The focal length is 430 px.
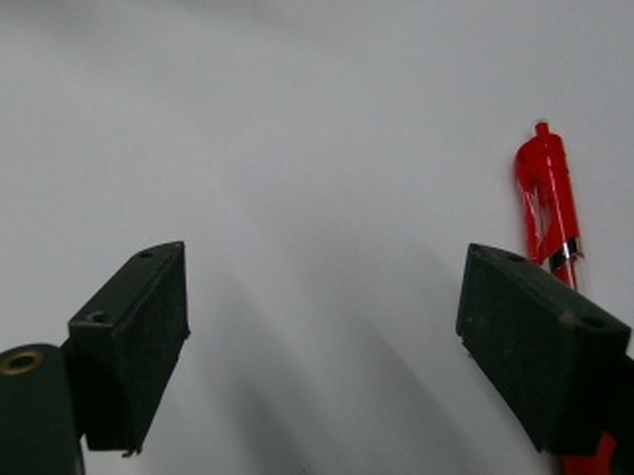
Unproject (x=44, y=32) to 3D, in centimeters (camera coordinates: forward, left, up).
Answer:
(22.2, 14.9, 11.2)

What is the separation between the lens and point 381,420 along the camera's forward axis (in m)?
0.115

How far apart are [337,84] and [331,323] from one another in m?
0.110

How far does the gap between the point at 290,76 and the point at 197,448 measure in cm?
15.4

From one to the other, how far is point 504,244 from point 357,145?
6.3 centimetres

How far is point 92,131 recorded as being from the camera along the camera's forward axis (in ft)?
0.586

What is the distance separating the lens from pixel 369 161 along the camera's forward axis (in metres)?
0.164

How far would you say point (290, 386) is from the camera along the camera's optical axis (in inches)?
4.73

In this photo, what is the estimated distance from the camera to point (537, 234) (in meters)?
0.141

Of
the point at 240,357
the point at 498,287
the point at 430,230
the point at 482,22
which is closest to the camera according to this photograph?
the point at 498,287

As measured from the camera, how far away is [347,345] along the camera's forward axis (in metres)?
0.126

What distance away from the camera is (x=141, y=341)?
6.9 centimetres

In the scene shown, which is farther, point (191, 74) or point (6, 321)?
point (191, 74)

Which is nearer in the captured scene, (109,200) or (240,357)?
(240,357)

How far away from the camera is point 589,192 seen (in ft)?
0.506

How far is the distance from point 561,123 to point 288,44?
12.3 centimetres

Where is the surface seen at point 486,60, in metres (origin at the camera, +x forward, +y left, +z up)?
(0.195, -0.074, 0.078)

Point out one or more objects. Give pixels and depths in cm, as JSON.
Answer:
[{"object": "pen", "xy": [547, 204], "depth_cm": 14.3}]
